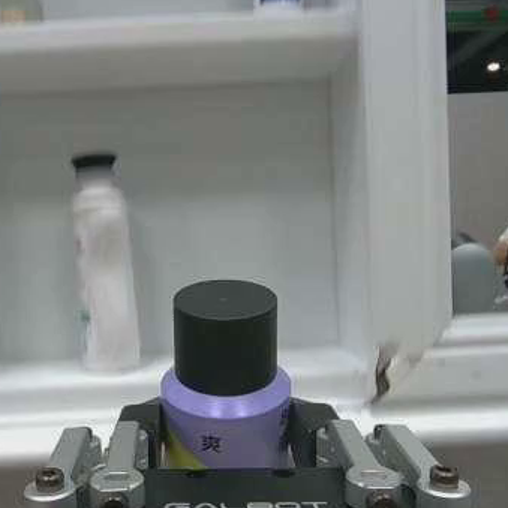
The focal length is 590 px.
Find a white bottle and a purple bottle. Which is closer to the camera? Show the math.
White bottle: pixel (105, 265), depth ≈ 39.2 cm
Purple bottle: pixel (225, 393), depth ≈ 18.6 cm
Compare the depths: 18.6 < 39.2
Answer: purple bottle
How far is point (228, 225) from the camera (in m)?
0.46
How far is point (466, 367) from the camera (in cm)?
35.1
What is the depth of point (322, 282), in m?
0.46
